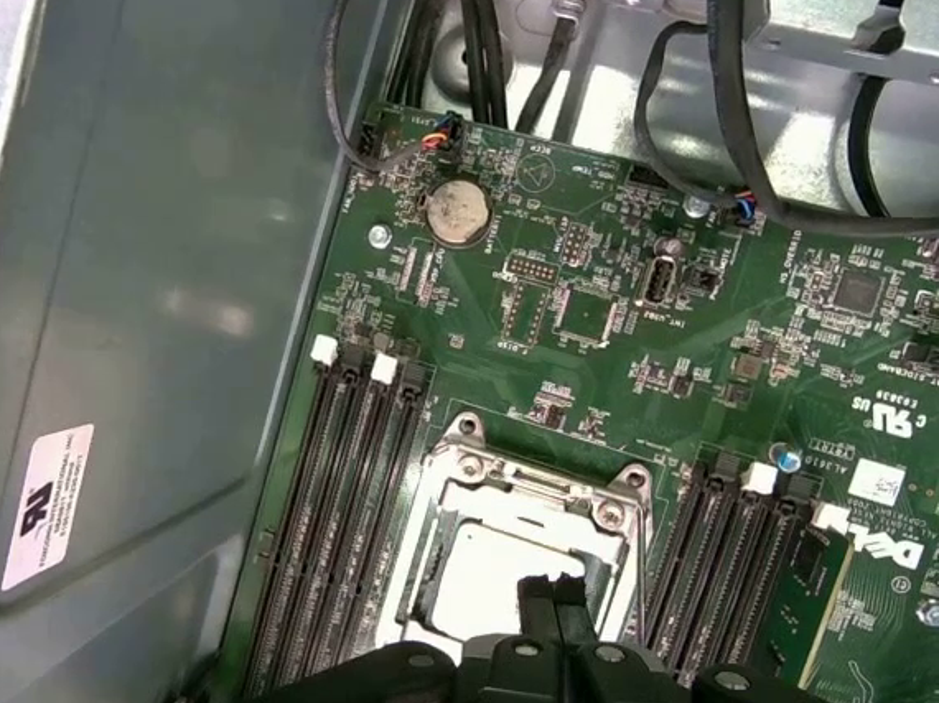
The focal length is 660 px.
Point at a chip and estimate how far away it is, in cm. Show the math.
Pixel: (857, 293)
Edge pixels: (837, 285), (877, 299)
Apparent span = sqrt((877 - 837)**2 + (299 - 285)**2) = 42 px
Actual span ~ 1.2 cm
Distance from the camera = focal length * actual span / apparent span = 660 * 1.2 / 42 = 18.9 cm
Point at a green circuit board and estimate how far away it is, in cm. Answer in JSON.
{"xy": [780, 335], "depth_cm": 19.6}
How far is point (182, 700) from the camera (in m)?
0.222
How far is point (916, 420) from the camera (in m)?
0.191
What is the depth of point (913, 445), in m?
0.191
